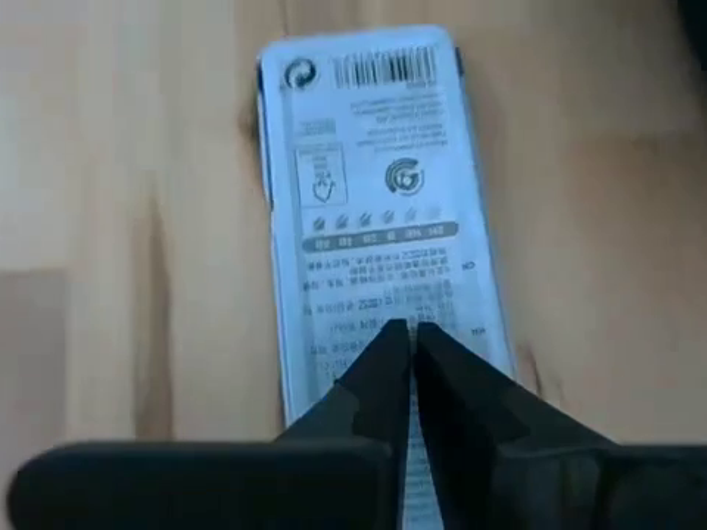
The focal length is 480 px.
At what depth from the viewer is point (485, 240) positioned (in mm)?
109

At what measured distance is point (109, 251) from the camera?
0.121m

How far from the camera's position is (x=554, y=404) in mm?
115

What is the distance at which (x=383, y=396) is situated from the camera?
0.069 metres

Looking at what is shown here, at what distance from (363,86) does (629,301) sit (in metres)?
0.086

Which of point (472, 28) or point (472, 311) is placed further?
point (472, 28)

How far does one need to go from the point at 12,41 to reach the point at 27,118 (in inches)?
0.92

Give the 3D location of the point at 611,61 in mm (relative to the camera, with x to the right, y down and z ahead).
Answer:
(72, -57, 131)

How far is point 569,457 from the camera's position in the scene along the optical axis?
4.2cm

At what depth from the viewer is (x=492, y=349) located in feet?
0.338

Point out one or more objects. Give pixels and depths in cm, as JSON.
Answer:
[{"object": "barcode", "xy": [386, 68], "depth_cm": 11.7}]

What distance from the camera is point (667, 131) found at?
0.127 m

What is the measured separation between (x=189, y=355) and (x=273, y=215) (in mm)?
40

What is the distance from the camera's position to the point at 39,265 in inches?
4.76

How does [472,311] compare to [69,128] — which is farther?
[69,128]

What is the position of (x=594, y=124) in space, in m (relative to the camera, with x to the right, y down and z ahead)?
(0.065, -0.038, 0.127)
